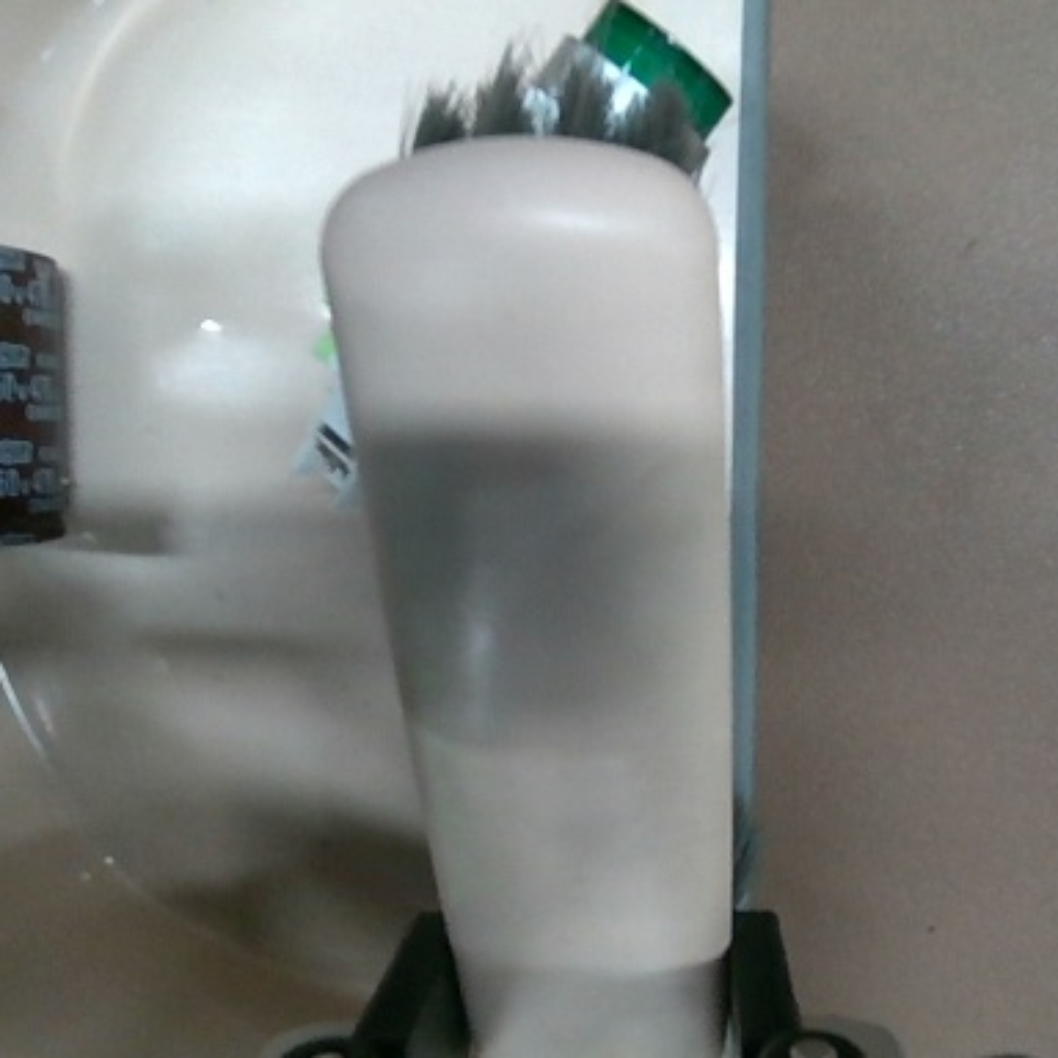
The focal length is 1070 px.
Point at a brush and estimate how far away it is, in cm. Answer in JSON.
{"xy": [522, 271], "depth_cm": 11.0}
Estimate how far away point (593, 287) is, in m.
0.112
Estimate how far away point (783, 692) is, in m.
0.189
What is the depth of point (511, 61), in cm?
17.4
